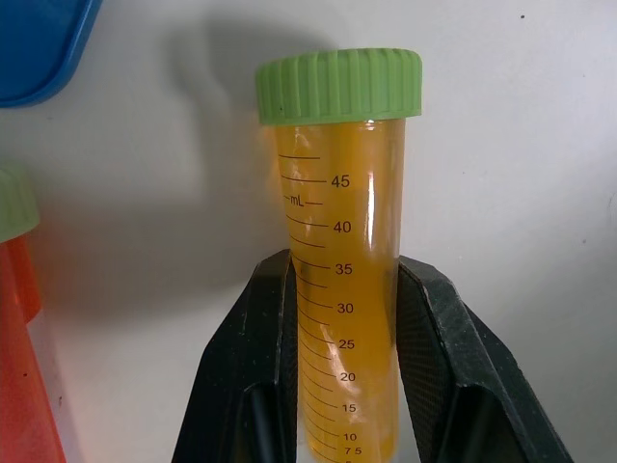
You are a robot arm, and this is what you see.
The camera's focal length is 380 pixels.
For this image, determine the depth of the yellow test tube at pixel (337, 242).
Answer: Depth: 0.082 meters.
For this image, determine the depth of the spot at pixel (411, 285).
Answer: Depth: 0.081 meters.
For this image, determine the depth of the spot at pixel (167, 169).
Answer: Depth: 0.097 meters.
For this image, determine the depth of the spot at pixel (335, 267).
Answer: Depth: 0.084 meters.
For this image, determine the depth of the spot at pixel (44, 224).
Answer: Depth: 0.097 meters.
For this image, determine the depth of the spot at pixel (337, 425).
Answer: Depth: 0.101 meters.
